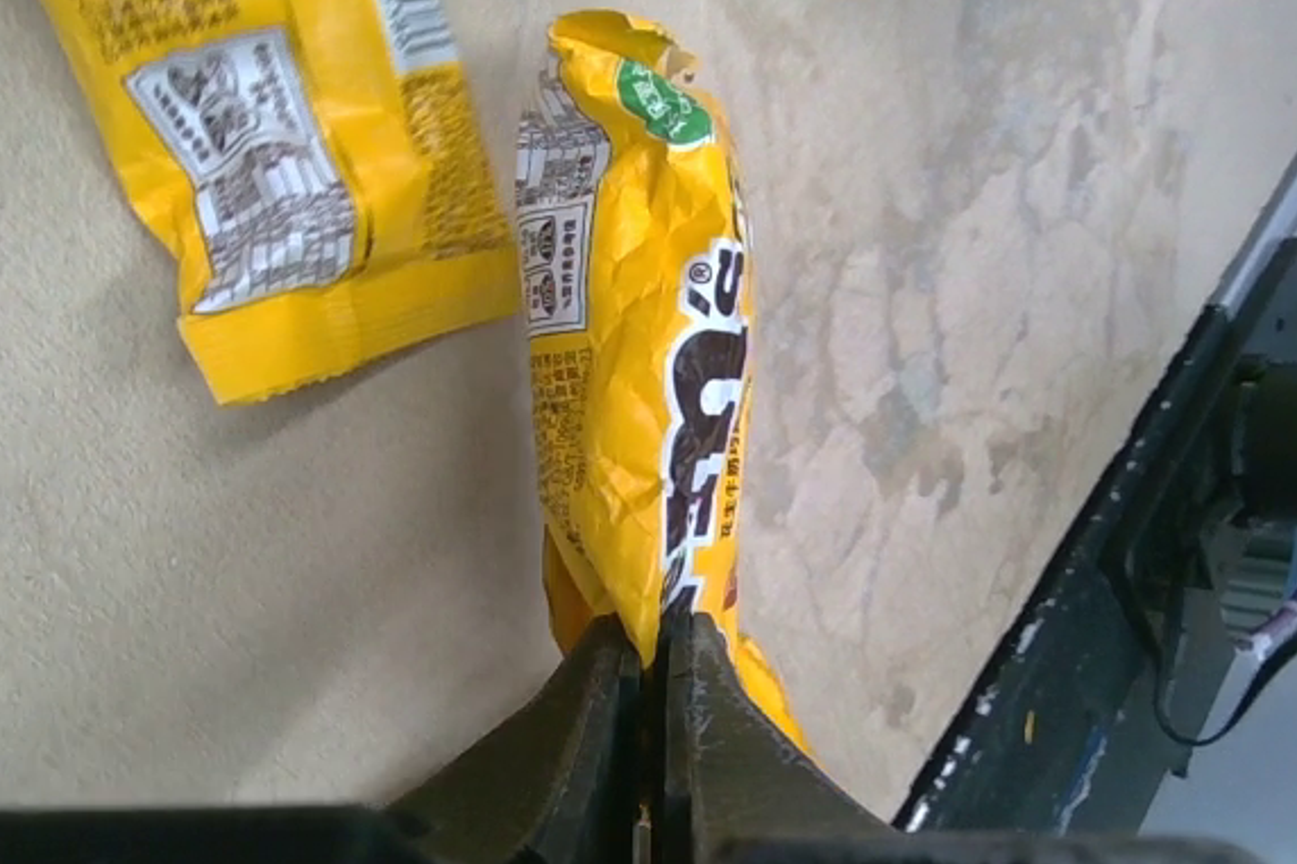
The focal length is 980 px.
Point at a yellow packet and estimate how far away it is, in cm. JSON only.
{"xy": [257, 39], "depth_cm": 13.7}
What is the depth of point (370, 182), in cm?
14.5
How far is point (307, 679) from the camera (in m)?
0.17
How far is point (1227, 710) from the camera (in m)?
0.40
